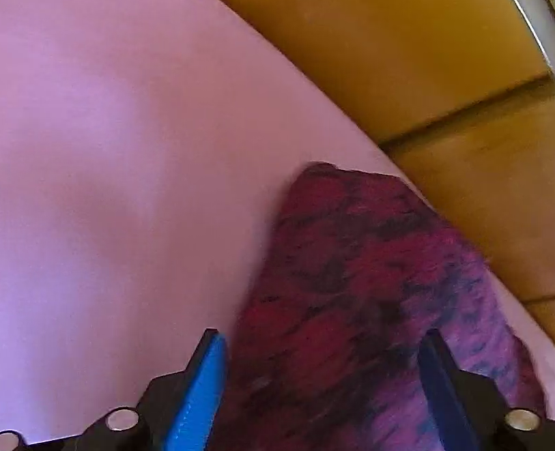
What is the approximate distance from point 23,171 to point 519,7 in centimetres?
28.5

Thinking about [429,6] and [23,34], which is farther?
[429,6]

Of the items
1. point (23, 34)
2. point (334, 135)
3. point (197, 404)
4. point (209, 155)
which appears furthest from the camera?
point (334, 135)

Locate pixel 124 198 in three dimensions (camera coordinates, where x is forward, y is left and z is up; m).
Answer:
(0.148, 0.057, 0.010)

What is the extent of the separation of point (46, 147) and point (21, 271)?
0.145 ft

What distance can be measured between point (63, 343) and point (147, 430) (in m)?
0.06

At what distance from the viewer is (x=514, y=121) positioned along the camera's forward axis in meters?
0.29

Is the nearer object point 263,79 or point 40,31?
point 40,31

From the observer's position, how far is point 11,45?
0.13 meters

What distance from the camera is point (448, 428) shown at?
85mm

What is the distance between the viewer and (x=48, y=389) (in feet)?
0.35

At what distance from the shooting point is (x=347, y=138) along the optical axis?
0.892 feet

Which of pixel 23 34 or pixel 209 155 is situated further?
pixel 209 155

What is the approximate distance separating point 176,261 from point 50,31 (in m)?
0.11

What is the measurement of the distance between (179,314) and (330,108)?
17.7cm

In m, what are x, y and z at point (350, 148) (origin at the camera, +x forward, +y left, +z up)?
(0.271, -0.048, 0.051)

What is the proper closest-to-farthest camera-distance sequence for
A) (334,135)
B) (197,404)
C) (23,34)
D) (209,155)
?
(197,404) → (23,34) → (209,155) → (334,135)

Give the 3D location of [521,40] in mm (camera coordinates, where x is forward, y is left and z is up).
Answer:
(228, -160, 127)

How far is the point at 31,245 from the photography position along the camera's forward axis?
118mm

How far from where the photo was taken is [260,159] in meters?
0.21

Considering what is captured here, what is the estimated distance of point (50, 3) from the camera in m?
0.14

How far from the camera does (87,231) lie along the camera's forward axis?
0.440 ft

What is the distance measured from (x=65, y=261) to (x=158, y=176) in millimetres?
52
